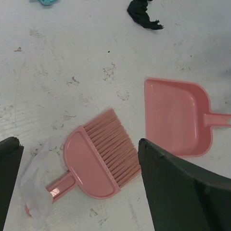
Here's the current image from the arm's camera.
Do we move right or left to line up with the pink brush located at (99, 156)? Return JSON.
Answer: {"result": "right"}
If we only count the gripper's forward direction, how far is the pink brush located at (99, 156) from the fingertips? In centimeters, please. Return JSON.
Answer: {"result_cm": 8.1}
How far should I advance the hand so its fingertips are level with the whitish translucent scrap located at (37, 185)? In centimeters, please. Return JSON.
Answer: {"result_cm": 3.2}
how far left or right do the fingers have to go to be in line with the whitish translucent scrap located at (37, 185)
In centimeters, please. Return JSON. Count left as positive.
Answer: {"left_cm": 6.4}
